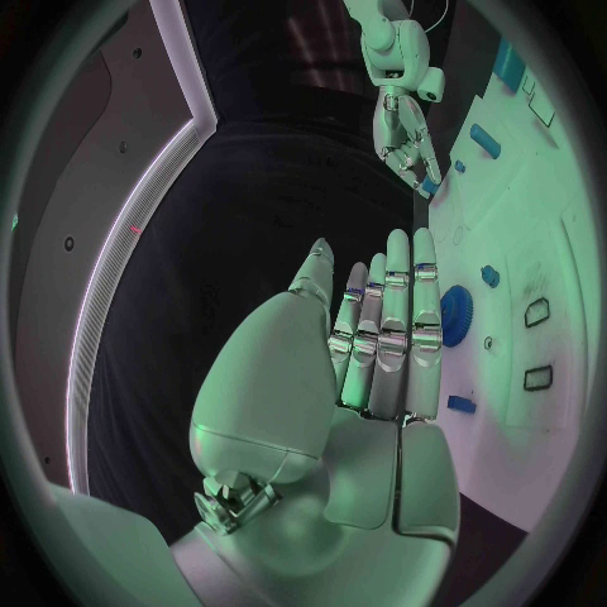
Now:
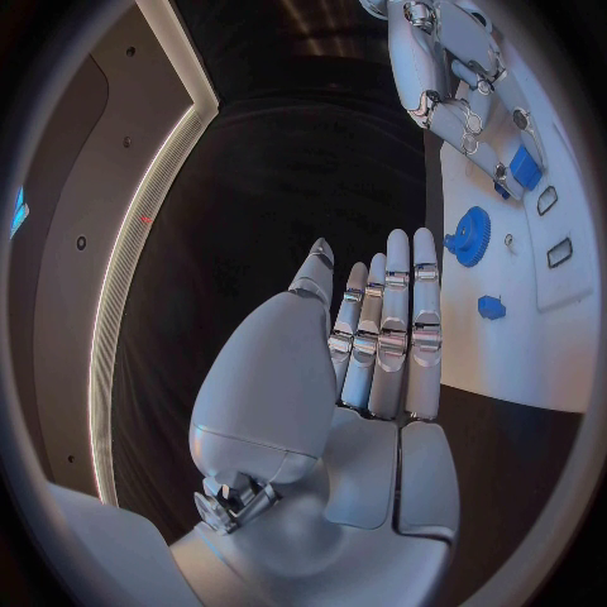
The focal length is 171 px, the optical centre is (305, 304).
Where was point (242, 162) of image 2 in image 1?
[234, 185]
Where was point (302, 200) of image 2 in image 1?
[289, 234]
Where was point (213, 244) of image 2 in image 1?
[198, 266]
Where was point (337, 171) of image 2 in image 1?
[326, 207]
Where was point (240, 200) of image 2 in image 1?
[229, 225]
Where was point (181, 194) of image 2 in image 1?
[172, 207]
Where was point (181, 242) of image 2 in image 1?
[168, 257]
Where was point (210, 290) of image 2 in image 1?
[192, 313]
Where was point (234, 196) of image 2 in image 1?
[223, 220]
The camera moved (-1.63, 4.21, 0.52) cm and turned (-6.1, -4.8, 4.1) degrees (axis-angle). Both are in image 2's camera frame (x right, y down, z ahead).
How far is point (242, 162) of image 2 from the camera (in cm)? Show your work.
Match in image 1: (234, 185)
Lens distortion: too large to triangulate
Depth by eye ~ 80.8 cm
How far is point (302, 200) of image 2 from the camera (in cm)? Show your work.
Match in image 1: (289, 234)
Lens distortion: too large to triangulate
Depth by eye ~ 67.8 cm
